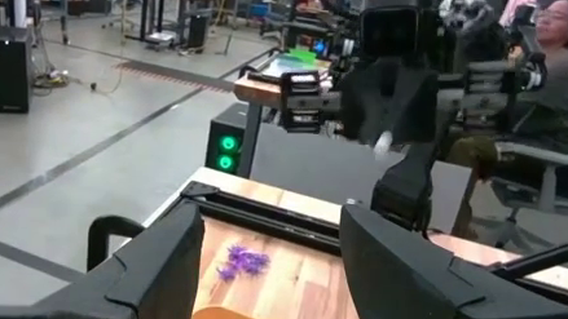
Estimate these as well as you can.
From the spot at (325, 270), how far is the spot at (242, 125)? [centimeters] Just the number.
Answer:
159.1
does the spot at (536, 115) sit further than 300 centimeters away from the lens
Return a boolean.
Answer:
False
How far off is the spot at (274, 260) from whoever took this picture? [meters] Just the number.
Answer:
0.684
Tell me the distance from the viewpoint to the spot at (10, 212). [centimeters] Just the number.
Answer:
199.8
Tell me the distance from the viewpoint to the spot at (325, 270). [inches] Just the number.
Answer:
27.1
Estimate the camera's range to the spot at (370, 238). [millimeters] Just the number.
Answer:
88
